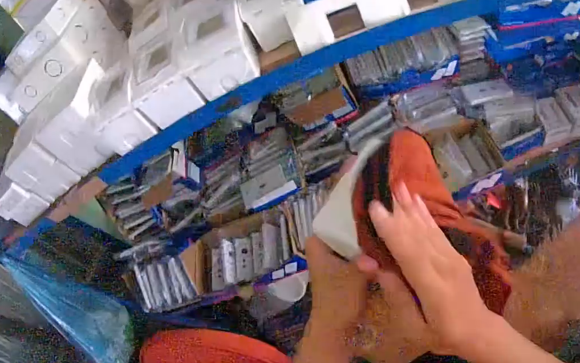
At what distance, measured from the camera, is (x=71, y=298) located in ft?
2.20

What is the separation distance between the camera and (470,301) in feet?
0.79

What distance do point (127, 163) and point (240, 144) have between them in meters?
0.53

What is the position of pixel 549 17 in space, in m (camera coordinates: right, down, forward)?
(0.649, -0.460, 0.666)

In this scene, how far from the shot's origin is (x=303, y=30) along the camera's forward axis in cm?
36.7

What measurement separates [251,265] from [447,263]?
2.274 ft

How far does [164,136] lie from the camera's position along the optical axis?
424mm

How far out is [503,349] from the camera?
9.21 inches

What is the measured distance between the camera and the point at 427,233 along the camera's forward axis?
0.830 feet

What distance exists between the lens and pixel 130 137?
0.41 metres

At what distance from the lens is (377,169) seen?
233 millimetres

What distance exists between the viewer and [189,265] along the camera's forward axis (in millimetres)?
872

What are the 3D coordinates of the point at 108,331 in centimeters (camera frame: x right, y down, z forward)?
(-45.1, 33.0, 69.4)

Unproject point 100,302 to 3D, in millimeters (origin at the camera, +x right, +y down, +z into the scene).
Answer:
(-475, 271, 724)
